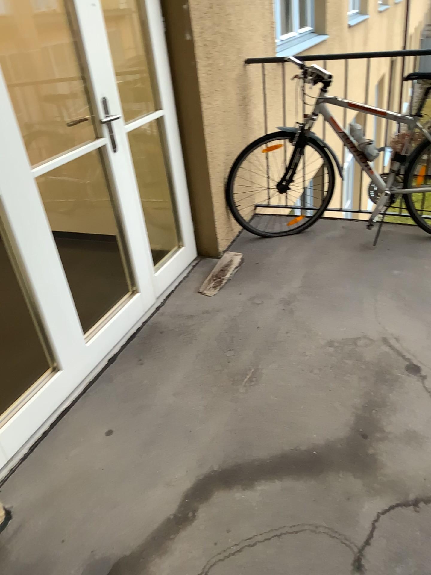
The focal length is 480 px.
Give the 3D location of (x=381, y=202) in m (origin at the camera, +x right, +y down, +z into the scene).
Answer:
(1.01, -0.48, 2.87)

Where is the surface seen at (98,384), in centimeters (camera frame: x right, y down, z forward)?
(-51, 45, 208)

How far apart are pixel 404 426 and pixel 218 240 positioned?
1.63m

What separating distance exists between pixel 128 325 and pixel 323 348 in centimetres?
93

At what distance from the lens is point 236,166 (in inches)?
113

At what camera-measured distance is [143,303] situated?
246 cm

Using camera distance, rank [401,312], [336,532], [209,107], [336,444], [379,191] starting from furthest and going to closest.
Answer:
1. [379,191]
2. [209,107]
3. [401,312]
4. [336,444]
5. [336,532]

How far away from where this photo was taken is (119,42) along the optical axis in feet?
8.57

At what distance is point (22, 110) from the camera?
3232 millimetres

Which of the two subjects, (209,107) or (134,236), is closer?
(134,236)

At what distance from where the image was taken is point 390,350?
2.06 meters

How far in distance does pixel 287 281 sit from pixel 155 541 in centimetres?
157

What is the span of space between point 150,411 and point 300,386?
62cm

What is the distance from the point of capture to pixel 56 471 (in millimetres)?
1694

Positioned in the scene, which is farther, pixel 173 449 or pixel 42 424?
pixel 42 424

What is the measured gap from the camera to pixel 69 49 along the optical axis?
2.83 metres

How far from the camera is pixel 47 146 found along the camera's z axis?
10.8ft

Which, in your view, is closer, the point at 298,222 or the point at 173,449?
the point at 173,449

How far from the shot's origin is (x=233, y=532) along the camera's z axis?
4.69 ft

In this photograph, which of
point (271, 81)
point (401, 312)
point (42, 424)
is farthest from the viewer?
point (271, 81)

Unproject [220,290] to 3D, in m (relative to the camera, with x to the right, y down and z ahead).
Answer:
(0.03, 0.05, 2.66)

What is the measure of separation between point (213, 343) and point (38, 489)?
95 cm

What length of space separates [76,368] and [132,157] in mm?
1497
